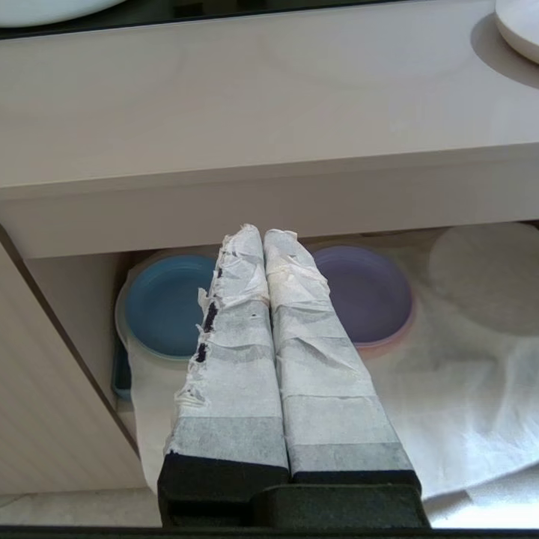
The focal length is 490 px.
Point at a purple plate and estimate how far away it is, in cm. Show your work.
Location: (372, 300)
Edges: (351, 246), (389, 338)
Span in the image = √((389 - 351)² + (338 - 246)²) = 100 px
Real span ≈ 17.4 cm
Depth = focal length × real span / span in the image = 490 × 17.4 / 100 = 85.3 cm
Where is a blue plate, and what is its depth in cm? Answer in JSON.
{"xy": [162, 309], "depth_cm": 82.8}
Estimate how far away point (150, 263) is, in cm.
85.8
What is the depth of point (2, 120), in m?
0.47
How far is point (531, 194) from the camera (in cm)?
43.7
